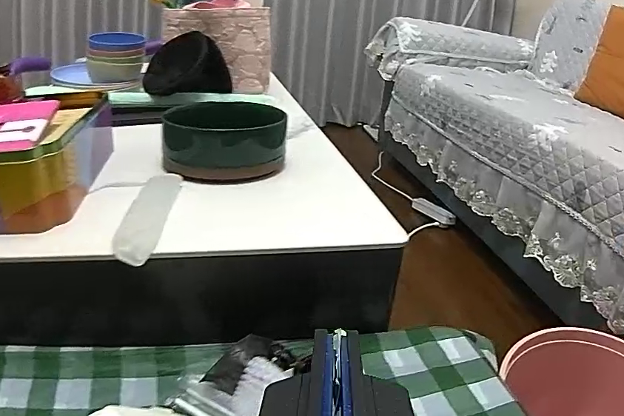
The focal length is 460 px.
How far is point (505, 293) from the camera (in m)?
1.08
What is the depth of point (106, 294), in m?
0.33
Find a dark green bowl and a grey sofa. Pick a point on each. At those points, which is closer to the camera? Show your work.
Dark green bowl: at (223, 138), depth: about 44.1 cm
Grey sofa: at (596, 160), depth: about 77.1 cm
Depths: 44.1 < 77.1
Answer: dark green bowl
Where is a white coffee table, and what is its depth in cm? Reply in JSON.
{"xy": [227, 229], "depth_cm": 37.6}
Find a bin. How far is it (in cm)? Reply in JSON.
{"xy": [596, 413], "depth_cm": 50.8}
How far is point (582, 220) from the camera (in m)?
0.81
